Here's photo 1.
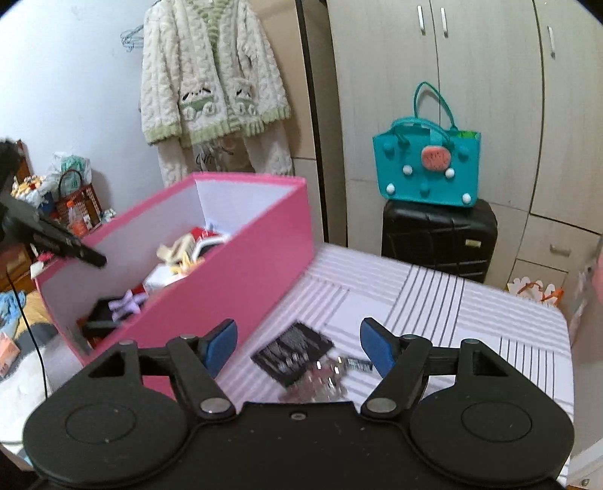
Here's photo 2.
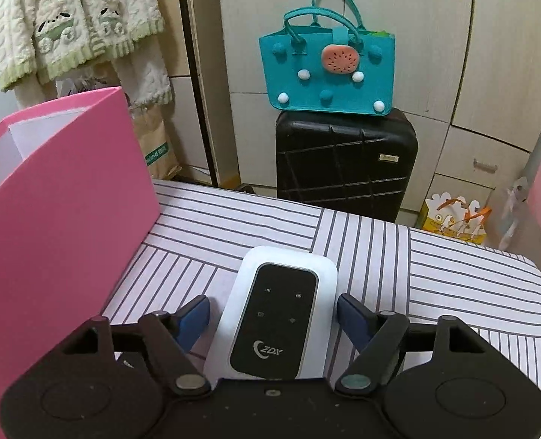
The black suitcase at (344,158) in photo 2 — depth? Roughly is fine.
Roughly 66 centimetres

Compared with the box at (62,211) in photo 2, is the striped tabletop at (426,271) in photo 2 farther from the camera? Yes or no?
Yes

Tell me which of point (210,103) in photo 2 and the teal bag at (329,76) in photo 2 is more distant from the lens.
Point (210,103) in photo 2

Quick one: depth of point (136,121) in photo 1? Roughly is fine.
Roughly 120 centimetres

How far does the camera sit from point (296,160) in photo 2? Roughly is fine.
Roughly 70 centimetres

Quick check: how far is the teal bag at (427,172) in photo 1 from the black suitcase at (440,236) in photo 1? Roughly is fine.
Roughly 19 centimetres

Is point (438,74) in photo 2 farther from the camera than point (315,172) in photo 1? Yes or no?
No

